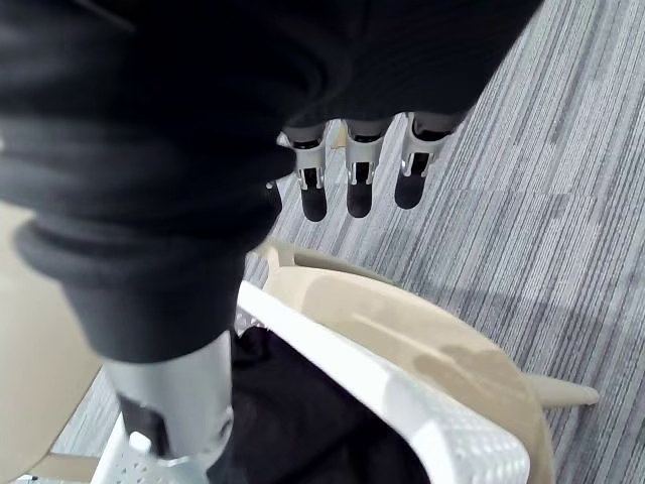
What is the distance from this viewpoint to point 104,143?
4.6 cm

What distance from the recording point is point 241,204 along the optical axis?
61 mm

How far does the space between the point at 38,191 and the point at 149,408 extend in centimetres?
5.7

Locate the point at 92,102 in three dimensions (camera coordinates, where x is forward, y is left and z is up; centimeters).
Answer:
(4.3, 2.9, 2.1)

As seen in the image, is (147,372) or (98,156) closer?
(98,156)

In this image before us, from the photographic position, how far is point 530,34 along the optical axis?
1.819ft

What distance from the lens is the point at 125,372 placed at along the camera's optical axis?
0.07 metres

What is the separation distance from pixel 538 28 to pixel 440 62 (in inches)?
27.94

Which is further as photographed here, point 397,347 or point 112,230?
point 397,347

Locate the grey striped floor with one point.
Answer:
(524,193)

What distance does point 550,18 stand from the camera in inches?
21.27

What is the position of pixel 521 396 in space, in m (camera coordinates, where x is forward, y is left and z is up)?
(0.166, -0.111, -0.072)

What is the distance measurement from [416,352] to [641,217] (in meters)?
0.42

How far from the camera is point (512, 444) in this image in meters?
0.14

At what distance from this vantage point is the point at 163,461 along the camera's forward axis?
0.294ft

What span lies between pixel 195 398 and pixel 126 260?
4.4 cm

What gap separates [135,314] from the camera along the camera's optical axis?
0.06 m

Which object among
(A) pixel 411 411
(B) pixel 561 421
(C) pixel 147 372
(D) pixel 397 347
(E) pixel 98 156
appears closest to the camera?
(E) pixel 98 156
